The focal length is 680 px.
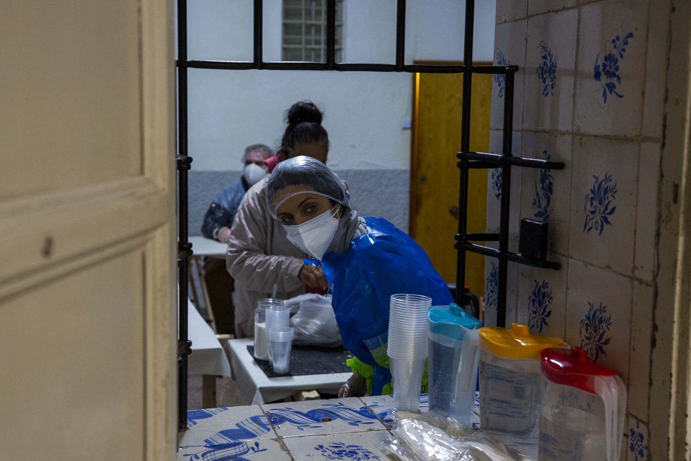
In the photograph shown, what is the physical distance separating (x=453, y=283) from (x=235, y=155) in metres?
2.12

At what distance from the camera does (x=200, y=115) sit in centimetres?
534

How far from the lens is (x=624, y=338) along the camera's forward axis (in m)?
1.00

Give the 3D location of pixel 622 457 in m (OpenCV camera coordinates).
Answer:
(0.41, 0.34, 1.01)

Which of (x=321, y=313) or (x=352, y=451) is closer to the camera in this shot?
(x=352, y=451)

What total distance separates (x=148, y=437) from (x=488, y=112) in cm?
478

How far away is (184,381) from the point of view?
1252mm

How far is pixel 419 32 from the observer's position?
5449 millimetres

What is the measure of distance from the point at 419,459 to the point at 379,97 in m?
4.69

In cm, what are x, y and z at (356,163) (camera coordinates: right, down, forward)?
(9, -55, 559)

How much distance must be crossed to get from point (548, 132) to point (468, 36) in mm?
254

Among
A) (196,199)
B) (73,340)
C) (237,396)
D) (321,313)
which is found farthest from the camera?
(196,199)

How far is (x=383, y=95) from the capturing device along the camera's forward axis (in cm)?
555

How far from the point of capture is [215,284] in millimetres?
4109

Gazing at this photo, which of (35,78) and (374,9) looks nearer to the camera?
(35,78)

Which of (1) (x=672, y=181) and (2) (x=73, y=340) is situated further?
(1) (x=672, y=181)

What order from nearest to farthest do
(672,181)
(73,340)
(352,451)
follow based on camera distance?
1. (73,340)
2. (672,181)
3. (352,451)

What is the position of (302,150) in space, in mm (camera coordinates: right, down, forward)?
(-178, -329, 2830)

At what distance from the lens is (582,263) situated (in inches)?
43.6

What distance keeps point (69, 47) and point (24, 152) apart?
98mm

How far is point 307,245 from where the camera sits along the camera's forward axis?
1913mm

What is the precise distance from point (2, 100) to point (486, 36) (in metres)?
5.19

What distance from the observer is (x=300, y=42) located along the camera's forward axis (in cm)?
539
